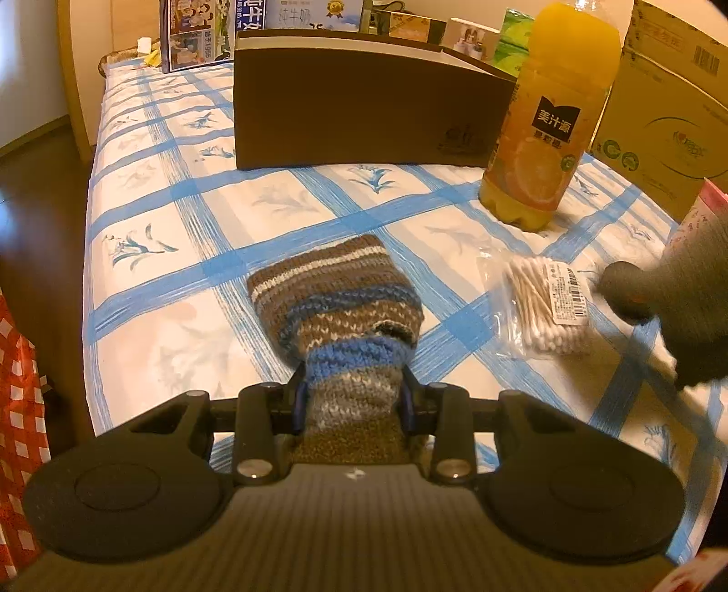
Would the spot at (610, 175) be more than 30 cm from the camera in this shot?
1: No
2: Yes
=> 2
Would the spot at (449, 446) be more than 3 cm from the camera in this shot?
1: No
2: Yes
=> 2
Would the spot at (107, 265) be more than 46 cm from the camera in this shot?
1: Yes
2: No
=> 2
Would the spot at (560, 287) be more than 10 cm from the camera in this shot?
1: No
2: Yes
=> 2
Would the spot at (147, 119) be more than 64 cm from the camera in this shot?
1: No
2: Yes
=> 1
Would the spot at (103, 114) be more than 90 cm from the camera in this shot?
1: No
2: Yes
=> 1
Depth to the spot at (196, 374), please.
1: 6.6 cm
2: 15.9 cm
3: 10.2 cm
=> 2
